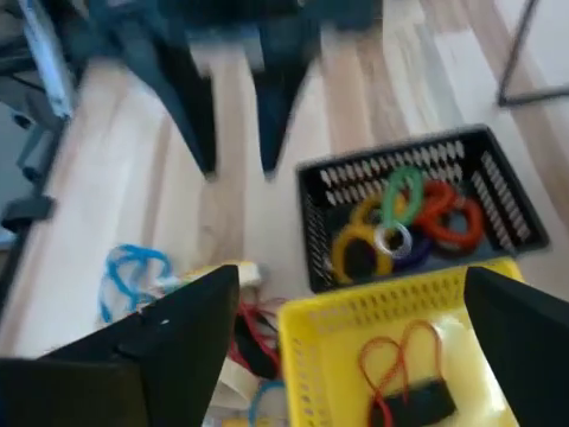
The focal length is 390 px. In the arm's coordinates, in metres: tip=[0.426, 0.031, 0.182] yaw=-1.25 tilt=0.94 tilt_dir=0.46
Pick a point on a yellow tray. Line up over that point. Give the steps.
Yellow tray: pixel (331, 322)
Where the gripper would land: (382, 386)
Offset right in the image ≈ -0.031 m
Offset up in the image ≈ 0.039 m
Image right, in the arm's axes = (cos(yaw), sin(yaw)) = (cos(-1.25), sin(-1.25)) = (0.315, -0.949)
Image up, in the arm's axes = (-sin(yaw), cos(yaw)) = (0.949, 0.315)
Move = offset right × image right + offset up × image up = -0.031 × (0.315, -0.949) + 0.039 × (0.949, 0.315) = (0.027, 0.042) m
New position = tip + move = (0.426, 0.031) + (0.027, 0.042) = (0.453, 0.073) m
Distance to move = √(0.027² + 0.042²) = 0.050 m
Already lined up (within 0.02 m)? 0.050 ≥ 0.02, so no
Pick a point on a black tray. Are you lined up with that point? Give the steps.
Black tray: pixel (341, 179)
Where the gripper would land: (382, 386)
Offset right in the image ≈ -0.019 m
Offset up in the image ≈ 0.156 m
Image right, in the arm's axes = (cos(yaw), sin(yaw)) = (cos(-1.25), sin(-1.25)) = (0.315, -0.949)
Image up, in the arm's axes = (-sin(yaw), cos(yaw)) = (0.949, 0.315)
Move = offset right × image right + offset up × image up = -0.019 × (0.315, -0.949) + 0.156 × (0.949, 0.315) = (0.142, 0.067) m
New position = tip + move = (0.426, 0.031) + (0.142, 0.067) = (0.568, 0.098) m
Distance to move = √(0.142² + 0.067²) = 0.157 m
Lined up (within 0.02 m)? 0.157 ≥ 0.02, so no
